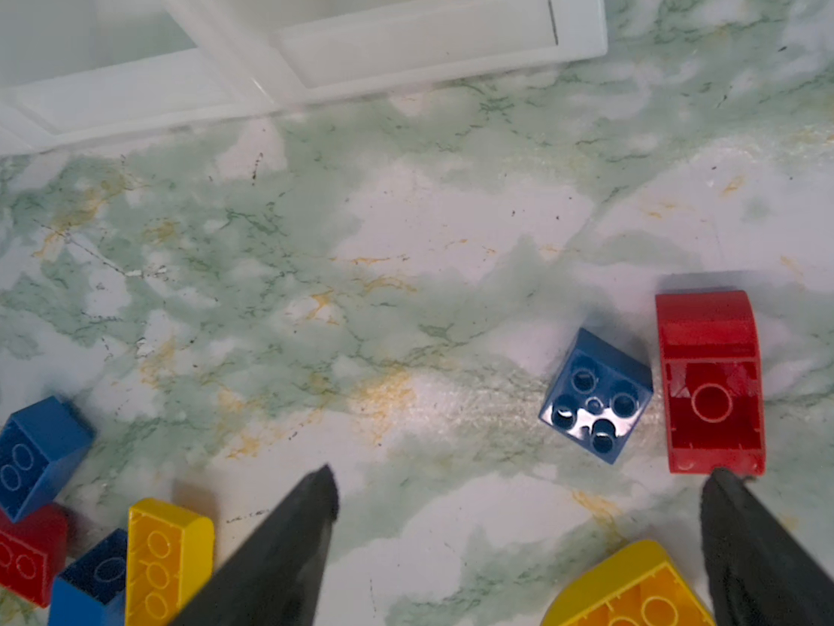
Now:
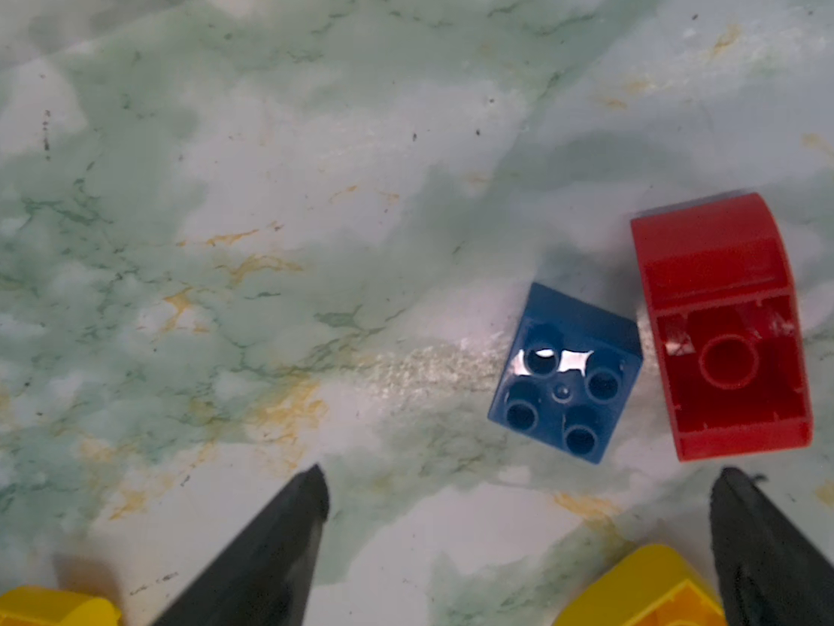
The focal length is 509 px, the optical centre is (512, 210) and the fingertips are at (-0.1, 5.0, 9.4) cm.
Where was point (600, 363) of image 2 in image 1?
[622, 389]
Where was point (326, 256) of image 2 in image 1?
[435, 284]
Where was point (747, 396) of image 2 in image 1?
[722, 429]
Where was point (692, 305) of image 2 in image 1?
[691, 359]
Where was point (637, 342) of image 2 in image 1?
[650, 382]
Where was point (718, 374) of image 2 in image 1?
[704, 410]
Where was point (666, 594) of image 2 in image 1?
[649, 571]
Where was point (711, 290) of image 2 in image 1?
[704, 351]
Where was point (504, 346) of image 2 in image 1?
[553, 369]
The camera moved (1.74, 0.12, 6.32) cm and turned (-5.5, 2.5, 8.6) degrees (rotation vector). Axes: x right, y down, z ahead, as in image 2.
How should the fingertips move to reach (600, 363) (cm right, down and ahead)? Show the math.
In image 1: (622, 389)
Lens distortion: small, but non-square pixels can throw off triangulation
Estimated depth ≈ 12.4 cm
Right of the camera ≈ 2.1 cm
Down from the camera ≈ 3.5 cm
Offset = (right, down, depth) - fingertips = (2.1, 3.5, 12.4) - (-0.1, 5.0, 9.4) = (2.2, -1.5, 3.0) cm
Between the fingers? no
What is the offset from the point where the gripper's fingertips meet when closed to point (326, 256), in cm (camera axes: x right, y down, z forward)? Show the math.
In image 1: (435, 284)
Lens distortion: small
Without the rotation = (435, 284) rotated by (5.5, -2.5, -8.6) degrees = (421, 247)
Parallax in x = 421 - 326 = 95 px
Pixels from centre = 421 - 512 = -91 px
Depth = (focal length × move right - pixels from centre × move ahead) / parallax = (509 × 1.74 - (-91) × 6.32) / 95 = (885.66 - (-575.12)) / 95 = 1460.78 / 95 = 15.4 cm
Right of the camera = (x - centre x) × depth / focal length = (326 - 512) × 15.4 / 509 = -5.6 cm
Down from the camera = (y - centre y) × depth / focal length = (256 - 210) × 15.4 / 509 = 1.4 cm
Offset = (right, down, depth) - fingertips = (-5.6, 1.4, 15.4) - (-0.1, 5.0, 9.4) = (-5.5, -3.6, 6.0) cm
Between the fingers? no
